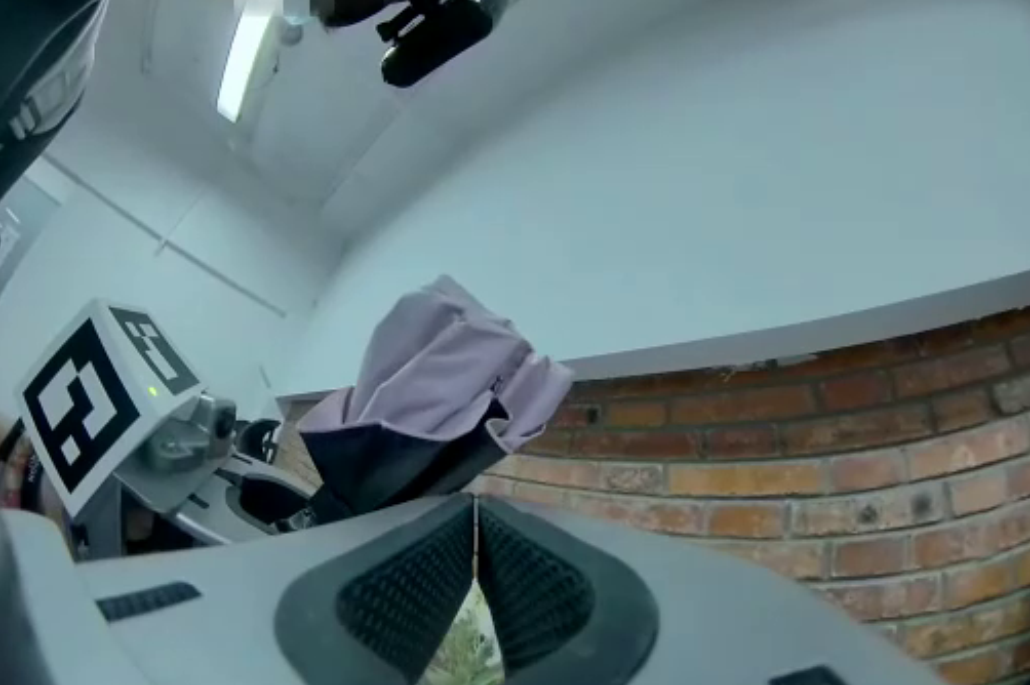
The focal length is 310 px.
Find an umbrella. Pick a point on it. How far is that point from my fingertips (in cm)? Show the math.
Where the fingertips would meet: pixel (455, 482), depth ≈ 10.7 cm
Umbrella: pixel (442, 368), depth ≈ 13.3 cm
Forward = object depth − fingertip depth = 13.3 − 10.7 = 2.6 cm
Right of the fingertips ≈ -0.7 cm
Down from the fingertips ≈ -4.0 cm
Straight-line distance = √(forward² + right² + down²) = √(2.6² + (-0.7)² + (-4.0)²) = 4.8 cm
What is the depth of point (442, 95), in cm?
161.5
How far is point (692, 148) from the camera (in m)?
0.530
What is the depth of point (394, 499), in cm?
12.6
